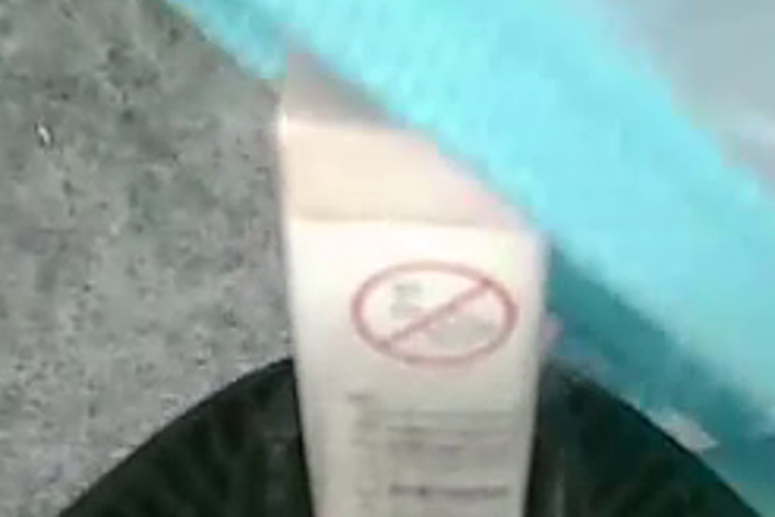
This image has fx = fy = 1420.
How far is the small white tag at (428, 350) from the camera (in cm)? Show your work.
Actual size ≈ 1.9 cm
Edge pixels: (293, 360), (544, 343)
Apparent size = sqrt((544 - 293)^2 + (360 - 343)^2) = 252 px
Distance from the camera = focal length * actual size / apparent size = 1420 * 1.9 / 252 = 10.7 cm
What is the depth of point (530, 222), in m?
0.097
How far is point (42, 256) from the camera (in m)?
0.215
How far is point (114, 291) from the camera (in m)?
0.217
